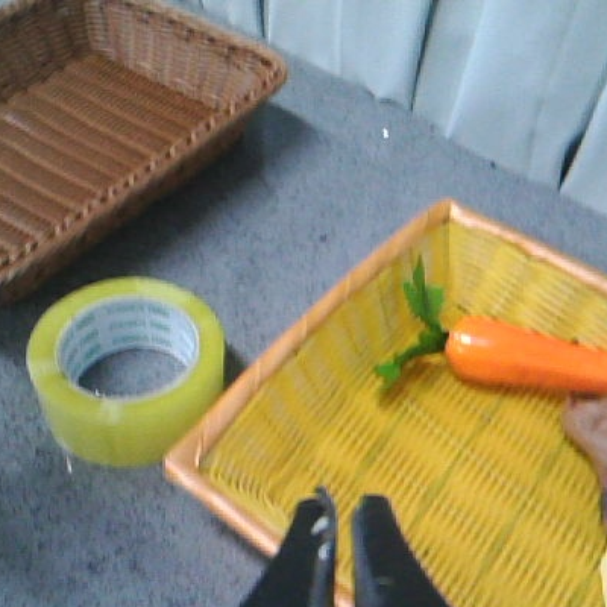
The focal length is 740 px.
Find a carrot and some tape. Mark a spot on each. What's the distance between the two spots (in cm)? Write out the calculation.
Carrot: at (487, 349), depth ≈ 46.7 cm
Tape: at (110, 317), depth ≈ 46.9 cm
Difference across the image ≈ 23.9 cm
Depth difference = 46.9 − 46.7 = 0.2 cm
Straight-line distance = √(difference across the image² + depth difference²) = √(23.9² + 0.2²) = 23.9 cm
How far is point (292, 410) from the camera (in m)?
0.431
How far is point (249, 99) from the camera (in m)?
0.570
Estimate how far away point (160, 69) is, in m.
0.668
